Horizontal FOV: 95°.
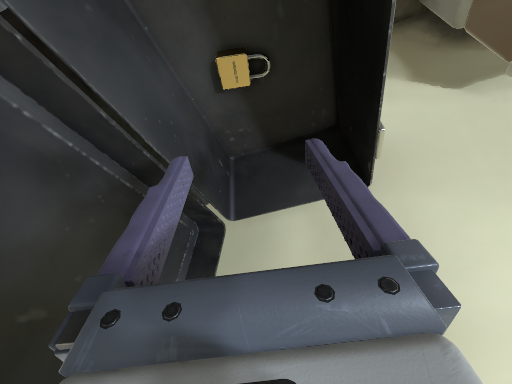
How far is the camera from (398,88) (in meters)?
0.553

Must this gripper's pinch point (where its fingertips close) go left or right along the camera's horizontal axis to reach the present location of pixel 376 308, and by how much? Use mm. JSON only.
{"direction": "right", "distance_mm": 32}

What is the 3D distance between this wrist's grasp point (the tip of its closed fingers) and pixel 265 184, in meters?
0.203

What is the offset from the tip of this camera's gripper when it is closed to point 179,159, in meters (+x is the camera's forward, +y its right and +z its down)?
(-0.010, -0.045, 0.002)

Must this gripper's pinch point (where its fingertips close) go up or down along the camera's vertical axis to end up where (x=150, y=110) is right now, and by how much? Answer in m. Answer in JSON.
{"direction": "up", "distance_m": 0.054}

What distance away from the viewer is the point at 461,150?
431 mm

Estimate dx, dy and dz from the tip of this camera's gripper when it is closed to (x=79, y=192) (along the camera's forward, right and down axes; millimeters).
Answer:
(43, -151, 24)

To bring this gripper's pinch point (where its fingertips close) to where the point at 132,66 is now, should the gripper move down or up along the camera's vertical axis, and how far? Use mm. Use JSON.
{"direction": "up", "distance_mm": 90}

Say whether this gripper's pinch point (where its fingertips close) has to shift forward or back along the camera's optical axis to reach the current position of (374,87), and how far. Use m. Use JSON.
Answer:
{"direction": "forward", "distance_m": 0.033}

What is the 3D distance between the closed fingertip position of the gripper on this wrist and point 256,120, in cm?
20.3

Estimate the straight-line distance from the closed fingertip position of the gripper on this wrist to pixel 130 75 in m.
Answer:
0.138

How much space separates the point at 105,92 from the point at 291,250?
369 millimetres

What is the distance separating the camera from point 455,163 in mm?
422

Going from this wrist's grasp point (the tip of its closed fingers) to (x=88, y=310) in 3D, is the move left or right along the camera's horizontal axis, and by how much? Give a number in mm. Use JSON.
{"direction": "left", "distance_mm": 43}

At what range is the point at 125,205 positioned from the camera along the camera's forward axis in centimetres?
25.3

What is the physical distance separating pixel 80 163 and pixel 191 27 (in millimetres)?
175

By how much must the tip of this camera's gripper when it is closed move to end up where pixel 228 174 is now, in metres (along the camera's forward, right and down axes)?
(0.225, -0.040, -0.006)

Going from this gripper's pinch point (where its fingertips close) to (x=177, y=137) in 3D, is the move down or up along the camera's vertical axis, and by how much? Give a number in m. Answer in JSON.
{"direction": "up", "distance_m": 0.037}

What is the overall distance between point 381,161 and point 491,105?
9.08 inches

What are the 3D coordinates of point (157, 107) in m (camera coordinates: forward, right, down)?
(0.237, -0.099, -0.085)
